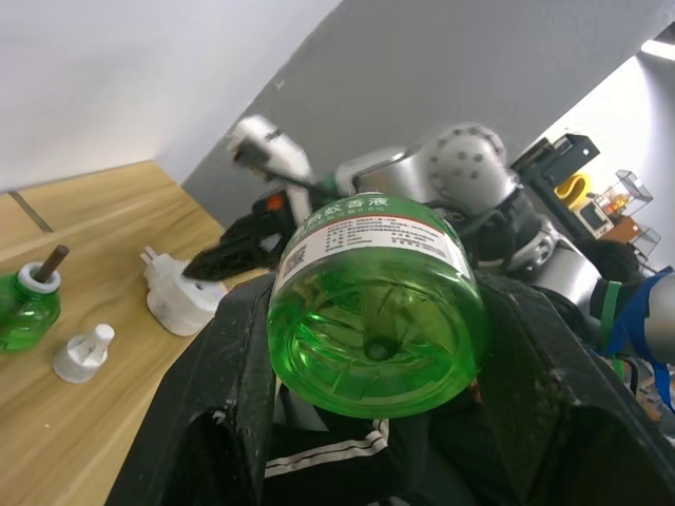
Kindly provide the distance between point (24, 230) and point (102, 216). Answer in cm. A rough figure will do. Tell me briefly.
Point (24, 230) and point (102, 216) are 8 centimetres apart.
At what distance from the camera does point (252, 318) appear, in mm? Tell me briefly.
The camera sees point (252, 318) at a depth of 76 millimetres.
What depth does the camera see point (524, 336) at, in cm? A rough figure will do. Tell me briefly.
Point (524, 336) appears at a camera distance of 7 centimetres.
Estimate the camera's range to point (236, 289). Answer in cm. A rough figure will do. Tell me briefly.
The distance from the camera to point (236, 289) is 9 centimetres.
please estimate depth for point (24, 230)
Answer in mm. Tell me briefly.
The depth of point (24, 230) is 324 millimetres.
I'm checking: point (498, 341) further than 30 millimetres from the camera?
Yes
